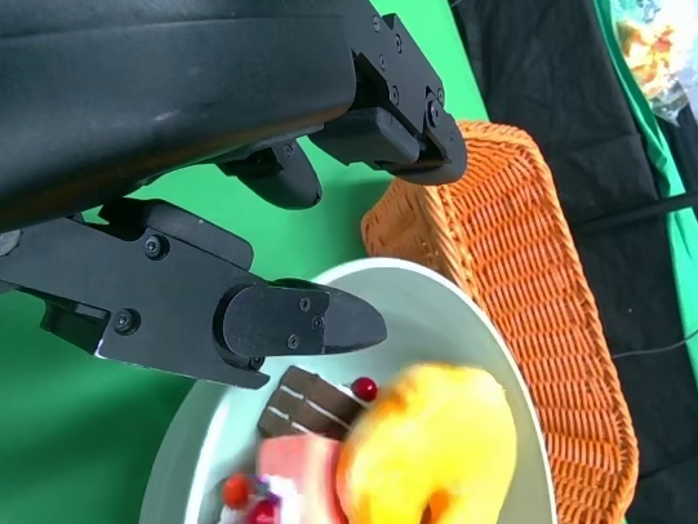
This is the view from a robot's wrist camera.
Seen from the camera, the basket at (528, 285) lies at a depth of 42.7 centimeters.
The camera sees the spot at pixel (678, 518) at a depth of 88.5 centimeters.
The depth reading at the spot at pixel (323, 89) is 9.7 centimeters.
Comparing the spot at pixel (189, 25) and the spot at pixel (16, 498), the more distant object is the spot at pixel (16, 498).
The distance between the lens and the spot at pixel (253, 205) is 29.9 centimeters.
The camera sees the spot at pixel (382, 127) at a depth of 14.2 centimeters.
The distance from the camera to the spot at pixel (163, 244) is 10.2 centimeters.
